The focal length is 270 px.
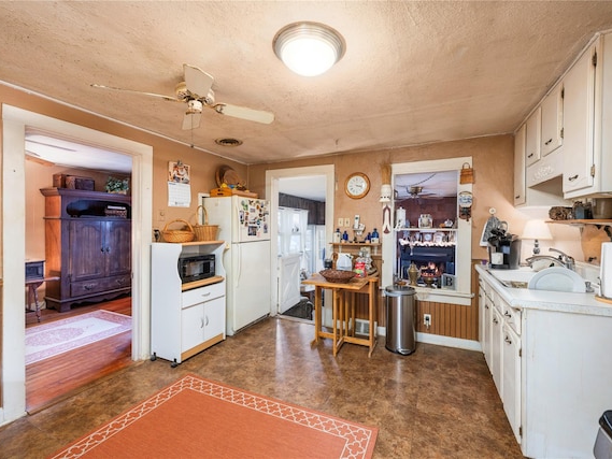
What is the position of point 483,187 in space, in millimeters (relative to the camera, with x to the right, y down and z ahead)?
(1999, -472, 3006)

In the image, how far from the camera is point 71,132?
7.77 ft

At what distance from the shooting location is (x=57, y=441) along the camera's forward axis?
1.84 m

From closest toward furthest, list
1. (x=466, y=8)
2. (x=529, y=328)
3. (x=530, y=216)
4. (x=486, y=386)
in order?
(x=466, y=8) → (x=529, y=328) → (x=486, y=386) → (x=530, y=216)

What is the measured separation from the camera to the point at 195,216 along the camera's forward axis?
355cm

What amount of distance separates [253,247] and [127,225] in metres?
3.13

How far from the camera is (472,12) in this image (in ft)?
4.06

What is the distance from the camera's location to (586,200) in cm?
202

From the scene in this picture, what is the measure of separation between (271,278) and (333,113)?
8.93 feet

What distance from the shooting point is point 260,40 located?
4.82ft

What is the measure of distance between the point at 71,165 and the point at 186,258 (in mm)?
3629

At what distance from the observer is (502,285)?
6.49 feet

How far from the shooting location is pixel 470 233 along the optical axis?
10.00 feet

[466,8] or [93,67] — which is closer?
[466,8]

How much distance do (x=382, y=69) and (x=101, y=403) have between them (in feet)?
10.6

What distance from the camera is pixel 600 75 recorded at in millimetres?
1367

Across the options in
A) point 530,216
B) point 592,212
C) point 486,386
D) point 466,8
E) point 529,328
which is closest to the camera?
point 466,8

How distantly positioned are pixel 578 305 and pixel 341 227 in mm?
2554

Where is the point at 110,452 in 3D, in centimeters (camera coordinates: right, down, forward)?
(-120, 137, 172)

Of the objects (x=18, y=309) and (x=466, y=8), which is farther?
(x=18, y=309)

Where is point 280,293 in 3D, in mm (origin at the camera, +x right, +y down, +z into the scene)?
(-419, 1066, 4541)

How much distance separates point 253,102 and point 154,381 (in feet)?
8.52

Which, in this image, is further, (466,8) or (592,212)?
(592,212)
